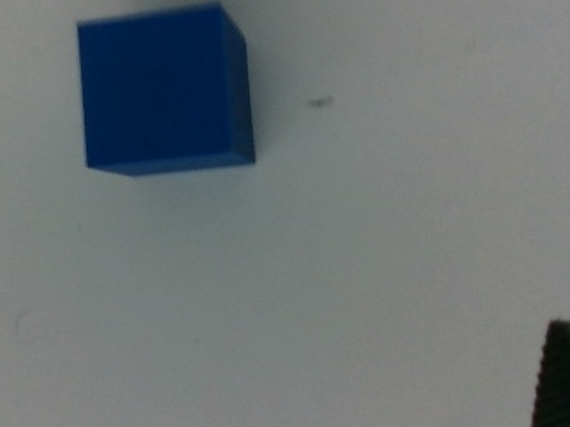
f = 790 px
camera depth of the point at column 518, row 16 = 293 mm
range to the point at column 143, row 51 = 246 mm
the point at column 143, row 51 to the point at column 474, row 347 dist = 156 mm
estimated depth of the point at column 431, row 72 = 296 mm
